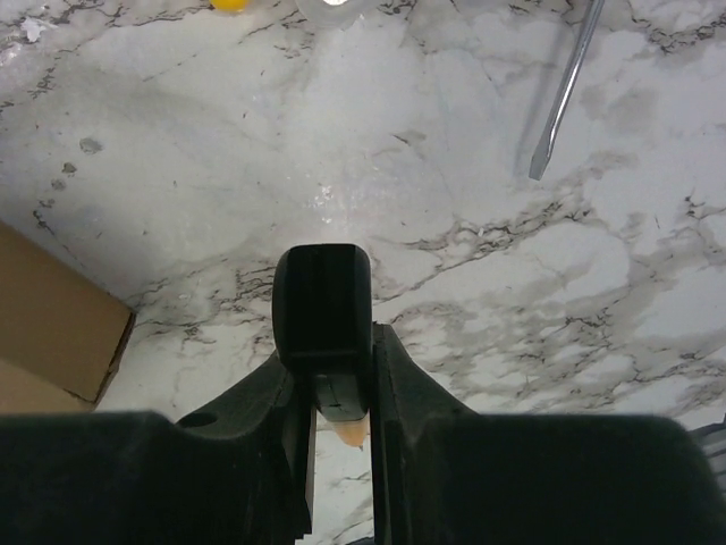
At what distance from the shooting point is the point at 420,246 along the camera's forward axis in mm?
214

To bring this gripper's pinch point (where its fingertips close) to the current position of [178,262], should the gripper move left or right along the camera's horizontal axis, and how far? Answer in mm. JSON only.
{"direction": "left", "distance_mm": 74}

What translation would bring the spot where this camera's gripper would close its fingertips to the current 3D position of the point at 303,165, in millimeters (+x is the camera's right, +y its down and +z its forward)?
(-20, -65, 35)

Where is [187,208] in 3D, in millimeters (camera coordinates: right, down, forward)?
(-72, -27, 179)

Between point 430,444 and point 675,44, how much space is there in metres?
0.250

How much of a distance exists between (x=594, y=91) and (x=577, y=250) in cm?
8.1

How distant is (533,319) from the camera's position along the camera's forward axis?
0.833ft

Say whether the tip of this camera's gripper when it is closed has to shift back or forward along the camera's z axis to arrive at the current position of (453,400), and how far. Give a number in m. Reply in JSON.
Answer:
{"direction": "back", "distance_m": 0.067}

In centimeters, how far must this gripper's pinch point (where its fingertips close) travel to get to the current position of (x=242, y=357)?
8.8

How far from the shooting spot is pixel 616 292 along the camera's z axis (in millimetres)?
262

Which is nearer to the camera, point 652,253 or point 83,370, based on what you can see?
point 83,370

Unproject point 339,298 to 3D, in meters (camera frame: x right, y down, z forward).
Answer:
(-0.005, 0.004, 0.083)

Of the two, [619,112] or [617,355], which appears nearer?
[619,112]

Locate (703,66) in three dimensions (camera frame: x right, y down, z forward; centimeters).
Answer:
(16.3, -10.1, 21.2)

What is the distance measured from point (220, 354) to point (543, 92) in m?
0.191

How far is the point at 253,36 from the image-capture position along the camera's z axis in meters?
0.160

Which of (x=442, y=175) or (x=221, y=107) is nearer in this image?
(x=221, y=107)

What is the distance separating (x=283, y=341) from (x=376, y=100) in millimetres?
130

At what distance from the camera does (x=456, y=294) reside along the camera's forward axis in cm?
23.2

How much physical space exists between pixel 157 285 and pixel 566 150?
0.649 ft

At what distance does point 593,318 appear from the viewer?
266 mm

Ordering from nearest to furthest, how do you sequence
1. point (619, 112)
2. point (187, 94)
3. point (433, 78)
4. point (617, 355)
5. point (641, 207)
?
point (187, 94) → point (433, 78) → point (619, 112) → point (641, 207) → point (617, 355)

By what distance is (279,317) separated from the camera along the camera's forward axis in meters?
0.083

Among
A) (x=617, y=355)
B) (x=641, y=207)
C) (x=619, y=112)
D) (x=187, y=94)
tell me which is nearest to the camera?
(x=187, y=94)

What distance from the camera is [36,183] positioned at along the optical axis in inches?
6.36

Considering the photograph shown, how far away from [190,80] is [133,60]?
0.062ft

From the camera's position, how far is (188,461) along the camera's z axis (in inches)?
1.60
